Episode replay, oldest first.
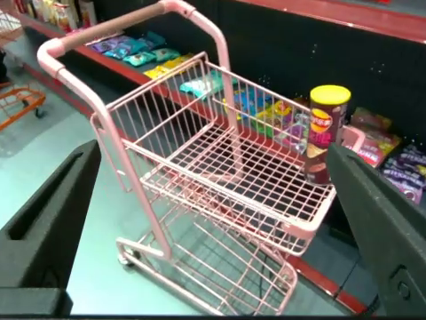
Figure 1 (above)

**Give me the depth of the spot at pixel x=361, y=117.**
approx. 98.8 centimeters

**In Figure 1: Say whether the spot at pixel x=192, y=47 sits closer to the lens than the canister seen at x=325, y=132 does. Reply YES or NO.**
NO

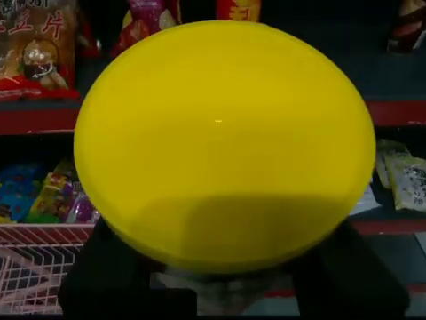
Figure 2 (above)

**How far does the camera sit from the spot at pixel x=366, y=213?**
approx. 82.0 centimeters

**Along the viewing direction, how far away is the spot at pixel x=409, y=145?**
approx. 97.8 centimeters

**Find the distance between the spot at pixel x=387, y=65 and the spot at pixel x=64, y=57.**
approx. 59.1 centimeters

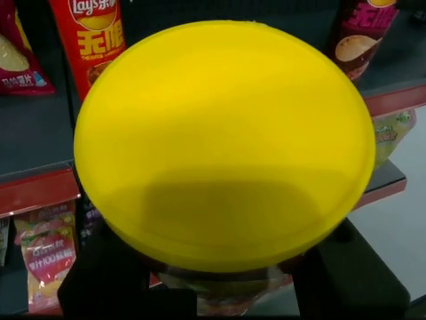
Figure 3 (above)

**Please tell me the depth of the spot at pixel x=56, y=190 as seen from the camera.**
approx. 32.5 centimeters

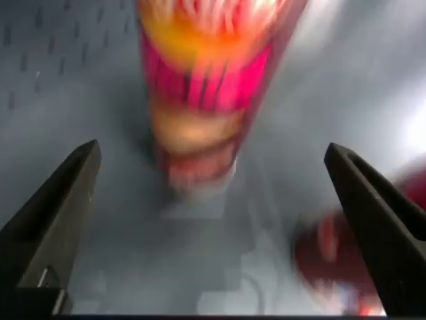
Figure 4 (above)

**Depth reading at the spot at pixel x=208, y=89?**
approx. 10.9 centimeters

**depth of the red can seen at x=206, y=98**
approx. 11.4 centimeters

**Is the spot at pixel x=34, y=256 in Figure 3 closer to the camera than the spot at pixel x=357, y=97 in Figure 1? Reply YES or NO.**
YES

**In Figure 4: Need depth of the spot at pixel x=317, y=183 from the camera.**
approx. 22.5 centimeters

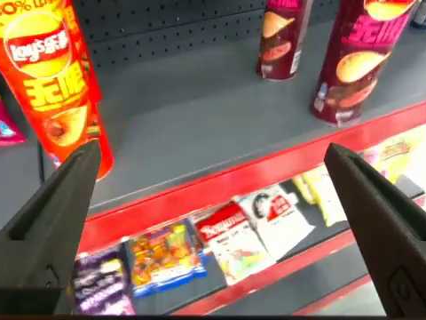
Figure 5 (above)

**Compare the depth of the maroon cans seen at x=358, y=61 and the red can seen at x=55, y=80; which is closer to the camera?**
the red can

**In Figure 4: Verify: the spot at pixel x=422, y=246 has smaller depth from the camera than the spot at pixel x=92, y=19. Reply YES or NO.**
YES

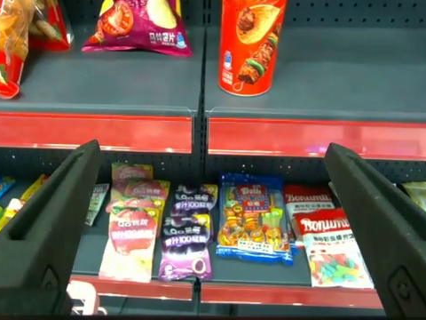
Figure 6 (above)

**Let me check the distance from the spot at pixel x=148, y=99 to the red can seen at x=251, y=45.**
approx. 12.6 centimeters

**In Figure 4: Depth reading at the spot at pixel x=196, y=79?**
approx. 10.5 centimeters

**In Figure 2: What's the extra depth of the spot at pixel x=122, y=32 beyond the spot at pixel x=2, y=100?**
approx. 9.0 centimeters

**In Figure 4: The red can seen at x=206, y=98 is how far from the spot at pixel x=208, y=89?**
approx. 0.5 centimeters

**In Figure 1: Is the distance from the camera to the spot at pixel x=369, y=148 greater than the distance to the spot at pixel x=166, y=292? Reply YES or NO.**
NO

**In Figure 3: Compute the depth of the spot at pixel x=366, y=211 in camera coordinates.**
approx. 142.8 centimeters

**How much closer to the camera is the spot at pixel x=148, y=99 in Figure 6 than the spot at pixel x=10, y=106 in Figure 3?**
6.1 centimeters

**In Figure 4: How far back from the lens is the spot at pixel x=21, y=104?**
approx. 23.6 centimeters

